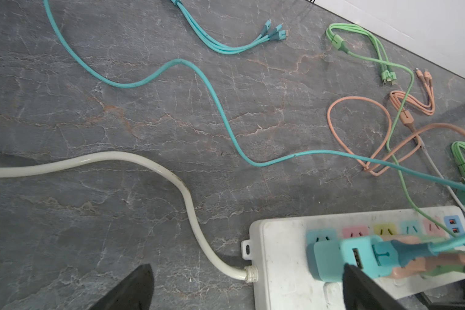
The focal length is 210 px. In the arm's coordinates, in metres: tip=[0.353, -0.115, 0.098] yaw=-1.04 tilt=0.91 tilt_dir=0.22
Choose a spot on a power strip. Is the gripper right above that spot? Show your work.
Power strip: pixel (297, 301)
Where the gripper would land: (210, 259)
Gap right in the picture ≈ 0.068 m
Gap up in the picture ≈ -0.030 m
Picture right, in the arm's axes = (cos(yaw), sin(yaw)) = (cos(-1.04), sin(-1.04)) = (0.506, -0.862)
Picture up, in the arm's axes = (-sin(yaw), cos(yaw)) = (0.862, 0.506)
Move = gap right × picture right + gap up × picture up = 0.068 × (0.506, -0.862) + (-0.030) × (0.862, 0.506) = (0.009, -0.074) m
Target = tip + move = (0.353, -0.115) + (0.009, -0.074) = (0.362, -0.189) m
Distance to move = √(0.009² + (-0.074)²) = 0.075 m
Lined up (within 0.02 m)? 0.075 ≥ 0.02, so no
